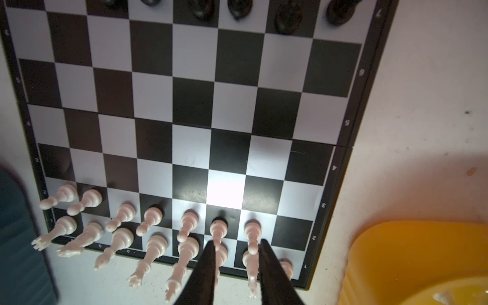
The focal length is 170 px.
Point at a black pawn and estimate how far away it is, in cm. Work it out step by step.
Pixel: (288, 16)
Opposite edges: (275, 17), (302, 17)
Size in the image = 302 - 275 = 27 px
Actual size ≈ 1.7 cm
Distance from the camera = focal length × actual size / size in the image = 170 × 1.7 / 27 = 10.7 cm
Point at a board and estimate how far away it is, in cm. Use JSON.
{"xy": [180, 113], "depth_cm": 13.4}
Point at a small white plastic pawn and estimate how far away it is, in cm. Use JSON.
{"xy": [65, 195], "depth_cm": 15.7}
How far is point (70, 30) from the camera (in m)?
0.125
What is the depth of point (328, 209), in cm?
14.4
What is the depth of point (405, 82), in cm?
12.7
